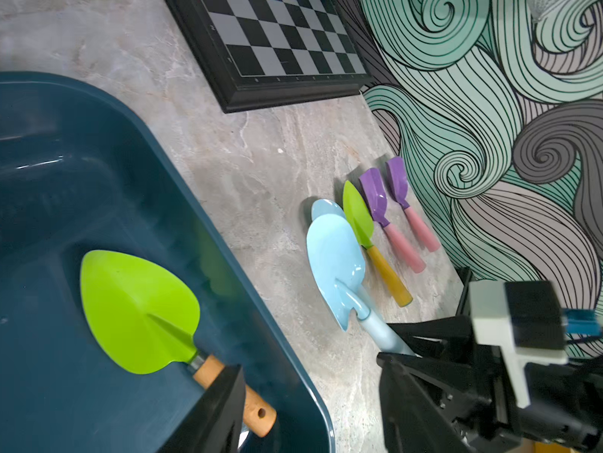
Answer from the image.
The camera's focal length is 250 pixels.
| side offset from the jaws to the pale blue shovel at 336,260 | Right 2.2 cm. |
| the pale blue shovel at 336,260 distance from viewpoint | 22.0 cm. |
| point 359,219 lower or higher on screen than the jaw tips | Higher. |
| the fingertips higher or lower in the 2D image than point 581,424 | Higher. |
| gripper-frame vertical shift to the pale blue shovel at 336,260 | Down 3.4 cm. |
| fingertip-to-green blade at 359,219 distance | 33.9 cm. |
